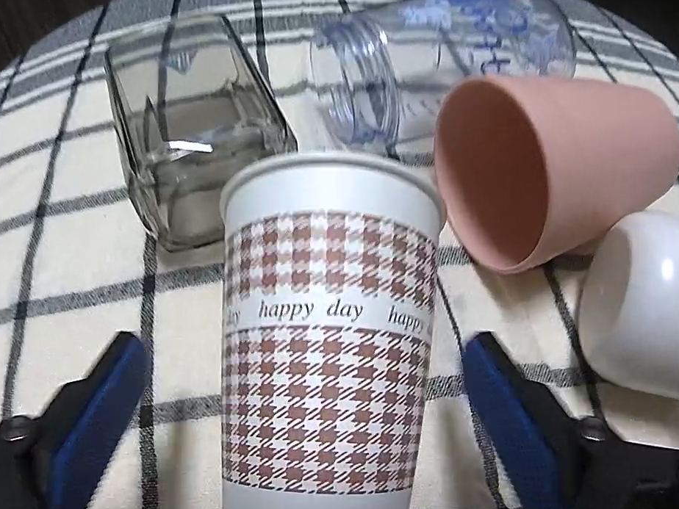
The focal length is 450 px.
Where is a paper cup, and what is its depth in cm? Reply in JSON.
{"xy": [328, 342], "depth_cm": 9.9}
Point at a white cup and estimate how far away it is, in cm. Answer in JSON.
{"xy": [677, 305], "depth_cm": 10.1}
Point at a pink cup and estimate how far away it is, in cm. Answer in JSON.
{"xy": [552, 166], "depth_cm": 12.2}
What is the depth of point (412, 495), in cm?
12.4
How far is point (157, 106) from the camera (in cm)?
16.0
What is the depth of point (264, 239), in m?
0.11
